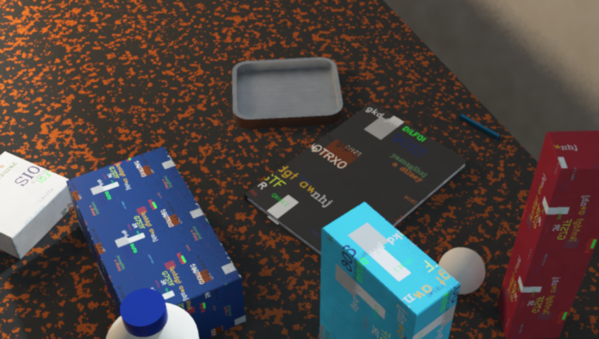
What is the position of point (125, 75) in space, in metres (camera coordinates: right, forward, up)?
(-0.197, 0.906, 0.106)

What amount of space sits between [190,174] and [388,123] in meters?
0.211

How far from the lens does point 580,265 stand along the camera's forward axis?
0.590 metres

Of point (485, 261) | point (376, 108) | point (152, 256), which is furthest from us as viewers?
point (376, 108)

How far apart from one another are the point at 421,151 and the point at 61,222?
1.169 ft

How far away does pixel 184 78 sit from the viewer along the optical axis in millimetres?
902

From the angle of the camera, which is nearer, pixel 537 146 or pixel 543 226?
pixel 543 226

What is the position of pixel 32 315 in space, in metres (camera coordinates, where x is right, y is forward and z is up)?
(-0.227, 0.680, -0.124)

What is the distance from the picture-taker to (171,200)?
0.687m

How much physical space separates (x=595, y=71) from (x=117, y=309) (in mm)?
698

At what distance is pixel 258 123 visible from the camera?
0.837 meters

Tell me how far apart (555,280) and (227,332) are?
0.267 m

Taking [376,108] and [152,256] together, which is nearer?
[152,256]

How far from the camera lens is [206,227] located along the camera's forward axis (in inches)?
26.24

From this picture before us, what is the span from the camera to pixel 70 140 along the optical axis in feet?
2.730

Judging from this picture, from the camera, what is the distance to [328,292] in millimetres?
565

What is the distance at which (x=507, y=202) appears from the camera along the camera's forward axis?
76.6cm
